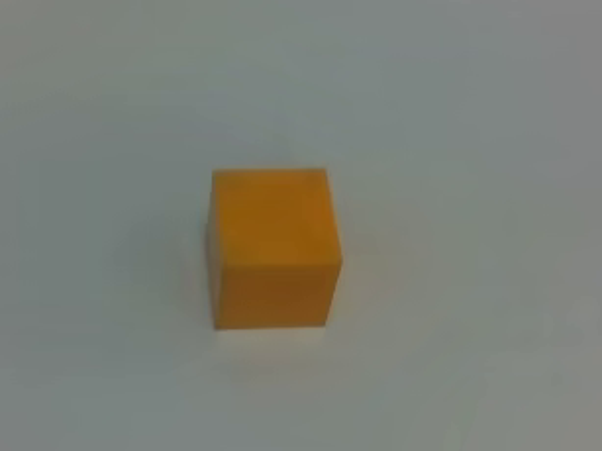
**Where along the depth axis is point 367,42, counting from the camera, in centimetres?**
approximately 51.2 cm

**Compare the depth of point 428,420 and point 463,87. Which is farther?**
point 463,87

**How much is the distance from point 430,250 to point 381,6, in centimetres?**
approximately 12.9 cm

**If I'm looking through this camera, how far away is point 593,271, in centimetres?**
approximately 45.3 cm

